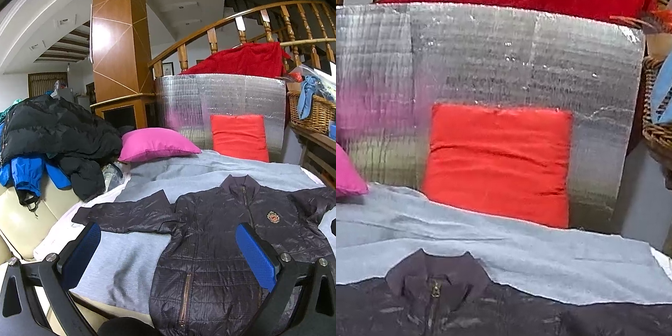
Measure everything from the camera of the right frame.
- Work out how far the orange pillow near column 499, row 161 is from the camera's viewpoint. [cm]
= 103.2
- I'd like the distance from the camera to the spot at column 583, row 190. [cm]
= 118.5
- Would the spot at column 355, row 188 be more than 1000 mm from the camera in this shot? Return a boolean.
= False
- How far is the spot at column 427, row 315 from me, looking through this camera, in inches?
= 19.4
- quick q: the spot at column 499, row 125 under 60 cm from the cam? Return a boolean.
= False
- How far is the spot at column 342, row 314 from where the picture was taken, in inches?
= 18.7
